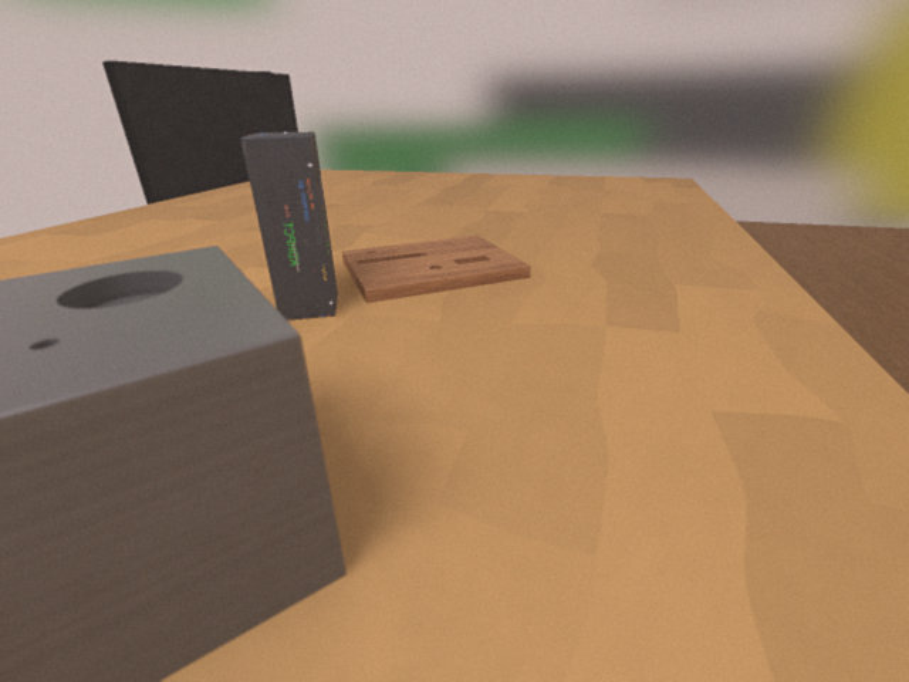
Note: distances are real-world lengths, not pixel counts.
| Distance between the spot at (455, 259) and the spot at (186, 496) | 263 mm |
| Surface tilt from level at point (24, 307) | 0° |
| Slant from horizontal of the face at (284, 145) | 89° |
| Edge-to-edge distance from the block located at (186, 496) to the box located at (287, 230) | 97 mm |
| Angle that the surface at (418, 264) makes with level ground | 1° |
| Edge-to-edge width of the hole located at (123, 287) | 26 mm |
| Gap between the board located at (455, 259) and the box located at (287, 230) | 14 mm |
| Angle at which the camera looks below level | 27° |
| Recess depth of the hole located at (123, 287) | 6 mm |
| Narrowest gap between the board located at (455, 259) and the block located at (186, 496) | 120 mm |
